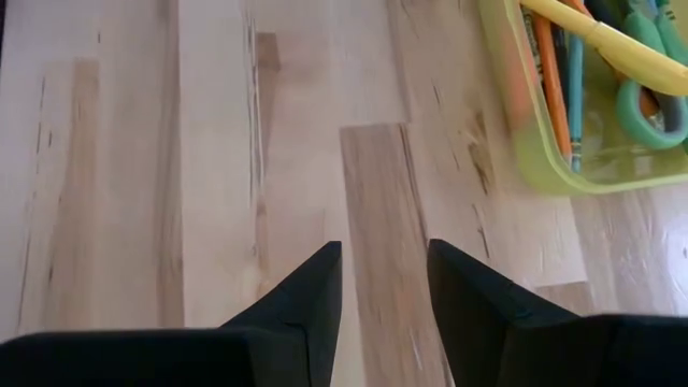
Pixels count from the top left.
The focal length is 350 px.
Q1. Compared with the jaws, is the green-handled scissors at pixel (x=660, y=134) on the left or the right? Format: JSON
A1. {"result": "right"}

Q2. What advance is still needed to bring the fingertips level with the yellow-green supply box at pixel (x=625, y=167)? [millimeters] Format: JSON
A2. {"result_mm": 104}

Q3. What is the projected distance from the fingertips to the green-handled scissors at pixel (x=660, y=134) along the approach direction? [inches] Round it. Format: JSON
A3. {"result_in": 4}

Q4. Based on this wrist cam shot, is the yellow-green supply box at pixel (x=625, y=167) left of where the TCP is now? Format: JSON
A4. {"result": false}

